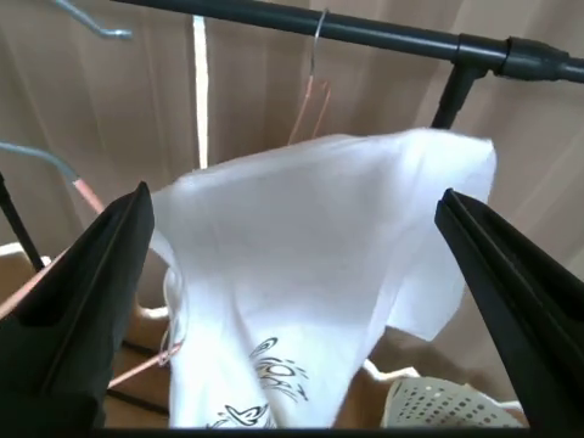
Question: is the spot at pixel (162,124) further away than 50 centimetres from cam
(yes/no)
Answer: Yes.

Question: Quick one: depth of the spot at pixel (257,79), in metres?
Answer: Around 0.72 metres.

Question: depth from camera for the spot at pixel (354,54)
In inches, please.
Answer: Around 26 inches.

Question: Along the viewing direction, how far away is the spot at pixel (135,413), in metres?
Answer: Around 1.22 metres.

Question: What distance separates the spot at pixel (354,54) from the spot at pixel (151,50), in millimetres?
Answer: Around 368 millimetres.

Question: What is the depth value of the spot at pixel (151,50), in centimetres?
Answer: Around 70 centimetres.

